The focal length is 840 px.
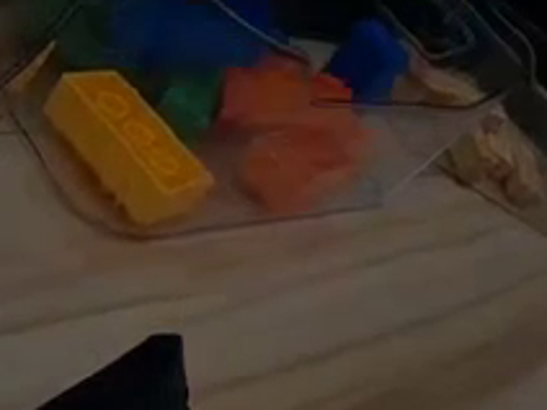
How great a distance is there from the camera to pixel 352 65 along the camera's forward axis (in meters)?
0.498

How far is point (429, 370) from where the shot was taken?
0.406 m

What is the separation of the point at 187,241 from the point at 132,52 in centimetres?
8.3

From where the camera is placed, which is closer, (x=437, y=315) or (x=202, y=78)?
(x=202, y=78)

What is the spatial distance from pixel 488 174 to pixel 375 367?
290 mm

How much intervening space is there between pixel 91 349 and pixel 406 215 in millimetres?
271

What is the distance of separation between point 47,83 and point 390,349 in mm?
197

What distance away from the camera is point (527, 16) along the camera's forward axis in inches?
28.28

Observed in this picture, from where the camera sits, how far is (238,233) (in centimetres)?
39.4

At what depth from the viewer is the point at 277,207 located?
16.26 inches

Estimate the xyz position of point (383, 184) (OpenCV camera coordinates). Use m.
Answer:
(0.063, -0.012, 0.478)

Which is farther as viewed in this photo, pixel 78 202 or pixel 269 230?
pixel 269 230

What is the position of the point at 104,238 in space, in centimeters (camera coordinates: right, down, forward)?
(-6.7, 1.3, 33.6)

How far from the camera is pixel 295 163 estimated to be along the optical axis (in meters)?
0.400

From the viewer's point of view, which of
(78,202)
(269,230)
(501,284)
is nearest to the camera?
(78,202)

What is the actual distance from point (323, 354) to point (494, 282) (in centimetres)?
19.5

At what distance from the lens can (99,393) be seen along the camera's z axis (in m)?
0.084

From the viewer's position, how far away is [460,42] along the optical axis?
0.543 metres

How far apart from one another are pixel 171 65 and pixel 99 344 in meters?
0.122

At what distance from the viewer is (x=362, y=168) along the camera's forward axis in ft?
1.451

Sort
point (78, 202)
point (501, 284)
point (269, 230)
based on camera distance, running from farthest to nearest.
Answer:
point (501, 284) > point (269, 230) > point (78, 202)

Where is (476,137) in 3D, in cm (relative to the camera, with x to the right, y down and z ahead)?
(15.2, -5.0, 61.8)
